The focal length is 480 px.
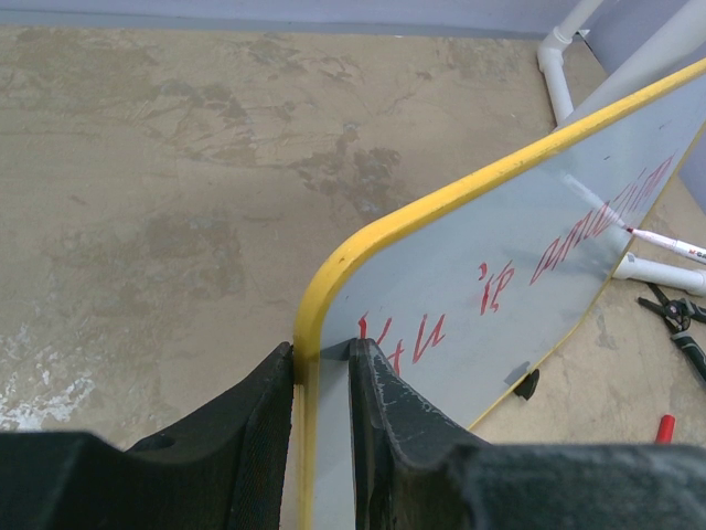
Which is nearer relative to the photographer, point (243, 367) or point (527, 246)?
point (527, 246)

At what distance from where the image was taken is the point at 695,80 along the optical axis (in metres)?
0.25

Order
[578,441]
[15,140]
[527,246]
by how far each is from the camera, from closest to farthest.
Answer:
[527,246]
[15,140]
[578,441]

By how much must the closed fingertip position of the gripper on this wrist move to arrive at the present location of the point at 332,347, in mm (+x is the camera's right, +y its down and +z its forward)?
(2, -1, -6)

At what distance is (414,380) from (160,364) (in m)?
0.21

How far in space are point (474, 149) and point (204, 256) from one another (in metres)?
0.36

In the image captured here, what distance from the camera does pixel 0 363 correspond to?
30.5 centimetres

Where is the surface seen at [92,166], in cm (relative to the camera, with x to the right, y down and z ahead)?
(-21.5, -8.1, 38.8)

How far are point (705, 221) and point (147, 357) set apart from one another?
2.612 feet

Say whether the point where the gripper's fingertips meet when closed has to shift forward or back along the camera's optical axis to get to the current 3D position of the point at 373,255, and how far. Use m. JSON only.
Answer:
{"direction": "back", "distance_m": 0.020}

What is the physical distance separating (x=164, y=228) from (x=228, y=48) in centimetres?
23.3

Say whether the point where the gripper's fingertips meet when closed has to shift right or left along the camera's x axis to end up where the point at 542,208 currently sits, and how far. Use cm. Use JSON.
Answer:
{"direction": "right", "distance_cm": 8.8}

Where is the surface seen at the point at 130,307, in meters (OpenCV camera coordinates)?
(-0.165, 0.031, 0.349)

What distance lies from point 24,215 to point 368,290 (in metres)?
0.33

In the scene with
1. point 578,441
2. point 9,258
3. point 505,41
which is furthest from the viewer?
point 505,41

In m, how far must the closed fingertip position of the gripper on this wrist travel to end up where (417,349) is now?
0.06

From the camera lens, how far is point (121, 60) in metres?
0.45

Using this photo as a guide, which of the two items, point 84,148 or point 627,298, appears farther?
point 627,298

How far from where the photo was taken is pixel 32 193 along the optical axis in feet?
1.18

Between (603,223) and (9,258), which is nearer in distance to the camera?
(603,223)

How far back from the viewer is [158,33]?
0.48 metres

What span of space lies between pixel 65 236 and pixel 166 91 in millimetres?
176

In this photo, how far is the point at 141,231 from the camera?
0.38m

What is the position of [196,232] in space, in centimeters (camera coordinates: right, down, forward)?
(-13.0, -2.7, 39.6)

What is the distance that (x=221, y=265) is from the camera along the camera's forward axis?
0.39m

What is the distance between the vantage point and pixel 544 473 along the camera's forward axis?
0.106ft

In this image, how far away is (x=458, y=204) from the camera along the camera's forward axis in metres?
0.14
